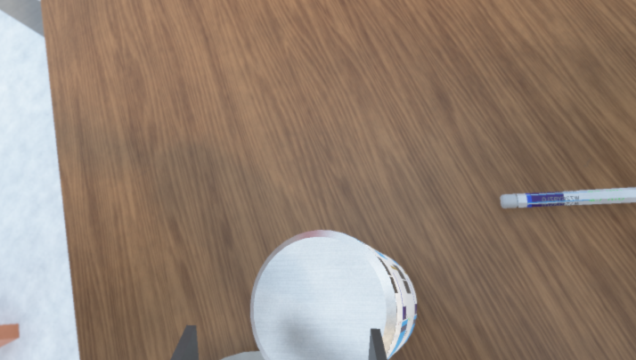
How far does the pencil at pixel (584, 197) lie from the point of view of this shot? 254 mm
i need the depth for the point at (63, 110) 451 mm
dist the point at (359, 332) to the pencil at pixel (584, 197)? 178 mm
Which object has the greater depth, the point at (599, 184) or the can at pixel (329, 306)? The point at (599, 184)
